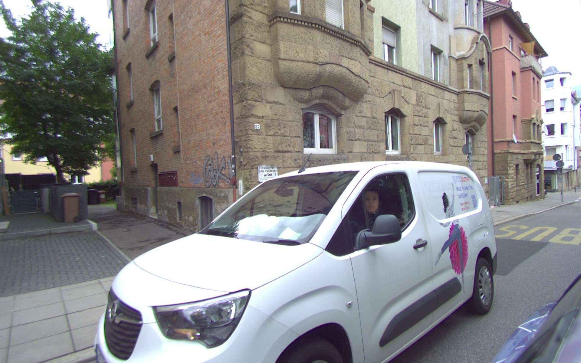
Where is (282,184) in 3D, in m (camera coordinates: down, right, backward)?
(0.08, -0.05, -3.44)

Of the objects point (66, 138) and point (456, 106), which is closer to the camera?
point (456, 106)

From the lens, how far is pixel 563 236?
8537 mm

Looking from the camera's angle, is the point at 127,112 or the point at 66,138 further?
the point at 66,138

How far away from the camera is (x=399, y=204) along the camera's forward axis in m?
3.04

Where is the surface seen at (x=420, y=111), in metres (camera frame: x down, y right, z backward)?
(-2.66, 5.61, -12.57)

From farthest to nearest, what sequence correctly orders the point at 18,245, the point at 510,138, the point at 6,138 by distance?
the point at 510,138
the point at 6,138
the point at 18,245

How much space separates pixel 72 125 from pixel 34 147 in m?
2.10

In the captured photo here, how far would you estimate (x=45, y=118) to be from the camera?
571 inches

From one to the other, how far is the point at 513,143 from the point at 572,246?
19.0 metres

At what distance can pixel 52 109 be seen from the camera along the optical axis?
1463cm

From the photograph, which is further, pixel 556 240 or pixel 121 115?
pixel 121 115

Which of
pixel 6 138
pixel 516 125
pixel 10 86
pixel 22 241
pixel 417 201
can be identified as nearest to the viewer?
pixel 417 201

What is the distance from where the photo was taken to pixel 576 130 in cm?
4618

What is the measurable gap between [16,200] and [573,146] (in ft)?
201

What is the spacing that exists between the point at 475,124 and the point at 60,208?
19692 millimetres

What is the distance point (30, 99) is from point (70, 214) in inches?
322

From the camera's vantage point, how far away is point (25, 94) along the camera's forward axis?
14915 millimetres

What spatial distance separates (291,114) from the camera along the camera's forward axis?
7791 millimetres

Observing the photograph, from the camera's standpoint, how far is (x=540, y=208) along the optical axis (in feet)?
58.3

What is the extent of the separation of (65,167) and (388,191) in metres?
19.8

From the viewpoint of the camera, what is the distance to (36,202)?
46.5ft

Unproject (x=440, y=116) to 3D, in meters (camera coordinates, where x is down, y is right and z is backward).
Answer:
(-2.81, 7.35, -14.38)
